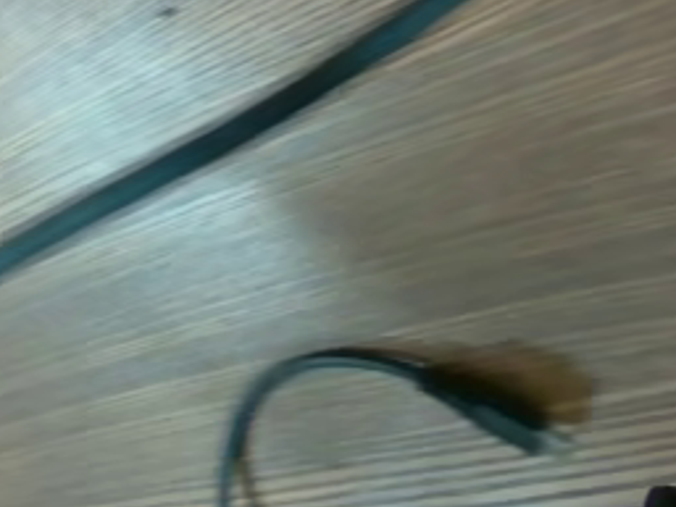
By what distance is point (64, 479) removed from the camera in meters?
0.383

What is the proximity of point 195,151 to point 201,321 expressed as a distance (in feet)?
0.220

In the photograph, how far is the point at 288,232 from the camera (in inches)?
12.06

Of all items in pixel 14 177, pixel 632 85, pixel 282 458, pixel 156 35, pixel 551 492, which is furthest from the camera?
pixel 14 177

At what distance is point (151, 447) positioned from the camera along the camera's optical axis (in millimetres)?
357

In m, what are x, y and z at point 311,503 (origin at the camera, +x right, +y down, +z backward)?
(-0.011, 0.095, -0.329)

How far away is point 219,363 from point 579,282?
139mm

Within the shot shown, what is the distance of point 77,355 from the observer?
0.363 meters

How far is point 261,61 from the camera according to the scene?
0.968 ft

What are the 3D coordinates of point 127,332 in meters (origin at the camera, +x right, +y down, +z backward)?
(-0.087, 0.033, -0.347)

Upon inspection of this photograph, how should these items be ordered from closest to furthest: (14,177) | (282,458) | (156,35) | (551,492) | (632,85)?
(632,85)
(551,492)
(156,35)
(282,458)
(14,177)

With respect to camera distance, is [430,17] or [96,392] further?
[96,392]

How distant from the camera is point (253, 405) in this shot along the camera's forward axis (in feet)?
1.082

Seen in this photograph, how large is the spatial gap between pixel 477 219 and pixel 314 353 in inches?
3.13

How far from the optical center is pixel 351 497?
12.66 inches

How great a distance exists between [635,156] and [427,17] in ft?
0.245

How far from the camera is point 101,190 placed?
33.7cm

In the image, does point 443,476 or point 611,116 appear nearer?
point 611,116

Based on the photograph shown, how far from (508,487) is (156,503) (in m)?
0.153

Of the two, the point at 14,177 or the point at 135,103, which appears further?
the point at 14,177

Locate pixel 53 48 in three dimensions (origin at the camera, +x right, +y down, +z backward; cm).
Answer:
(-11.5, -8.3, -33.0)

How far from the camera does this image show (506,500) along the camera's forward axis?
297mm
